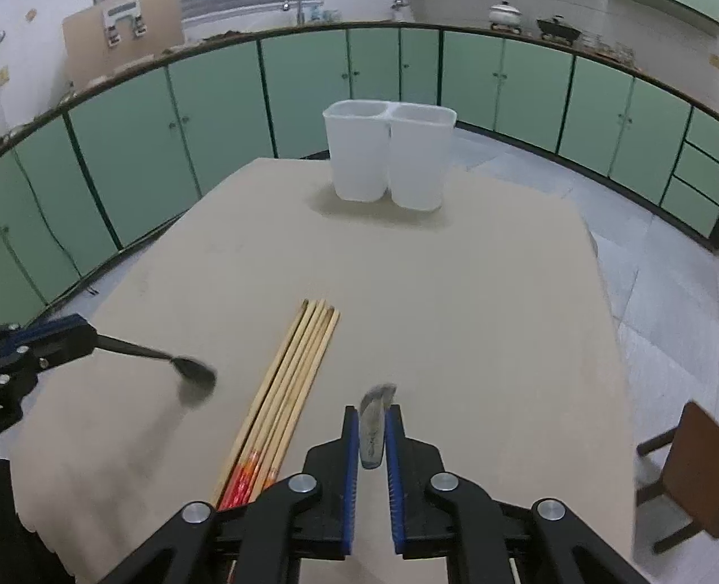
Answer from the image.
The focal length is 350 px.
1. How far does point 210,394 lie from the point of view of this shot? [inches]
10.1 in.
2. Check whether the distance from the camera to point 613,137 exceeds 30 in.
Yes.
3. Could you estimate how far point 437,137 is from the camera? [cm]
35.2 cm.
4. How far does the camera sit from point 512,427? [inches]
8.7 in.
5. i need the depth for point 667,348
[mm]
829 mm.
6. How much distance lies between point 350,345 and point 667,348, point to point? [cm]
120.3 cm.
